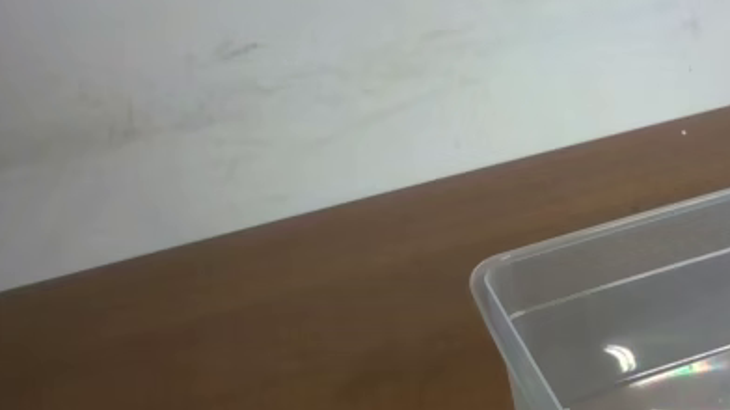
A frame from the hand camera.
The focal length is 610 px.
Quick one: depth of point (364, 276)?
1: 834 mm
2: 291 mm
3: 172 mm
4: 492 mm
4
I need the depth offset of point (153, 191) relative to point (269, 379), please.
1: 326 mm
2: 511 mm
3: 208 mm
3
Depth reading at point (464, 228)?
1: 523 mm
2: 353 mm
1
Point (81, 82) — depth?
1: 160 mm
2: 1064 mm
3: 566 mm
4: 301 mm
3
